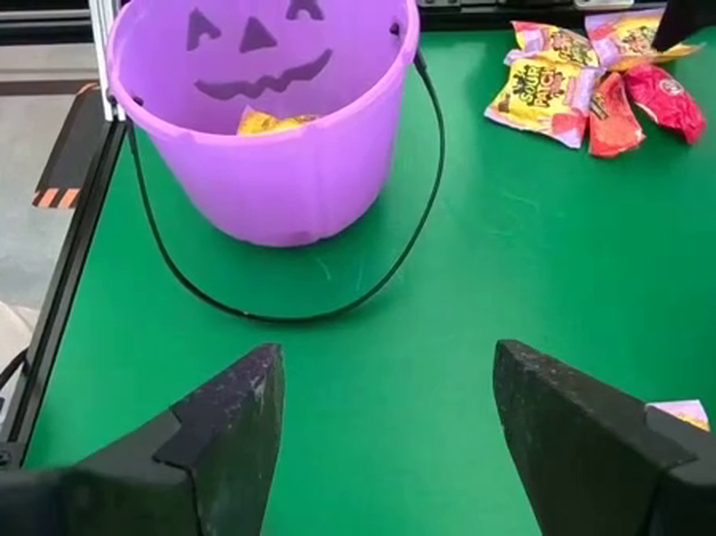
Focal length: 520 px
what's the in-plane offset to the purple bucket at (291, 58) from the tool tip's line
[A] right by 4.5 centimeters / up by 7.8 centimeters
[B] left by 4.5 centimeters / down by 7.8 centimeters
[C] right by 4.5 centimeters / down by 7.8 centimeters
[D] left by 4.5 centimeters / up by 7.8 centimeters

[D] left by 4.5 centimeters / up by 7.8 centimeters

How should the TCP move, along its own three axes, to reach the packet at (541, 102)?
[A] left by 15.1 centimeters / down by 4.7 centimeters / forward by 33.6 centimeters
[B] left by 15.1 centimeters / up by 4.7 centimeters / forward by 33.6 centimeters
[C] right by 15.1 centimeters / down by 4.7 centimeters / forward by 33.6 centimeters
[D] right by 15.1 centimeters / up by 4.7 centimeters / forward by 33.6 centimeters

[D] right by 15.1 centimeters / up by 4.7 centimeters / forward by 33.6 centimeters

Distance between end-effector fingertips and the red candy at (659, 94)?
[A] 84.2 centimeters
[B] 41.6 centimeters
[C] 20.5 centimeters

[B] 41.6 centimeters

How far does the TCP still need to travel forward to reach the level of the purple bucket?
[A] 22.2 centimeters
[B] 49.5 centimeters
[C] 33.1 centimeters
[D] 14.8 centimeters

[C] 33.1 centimeters

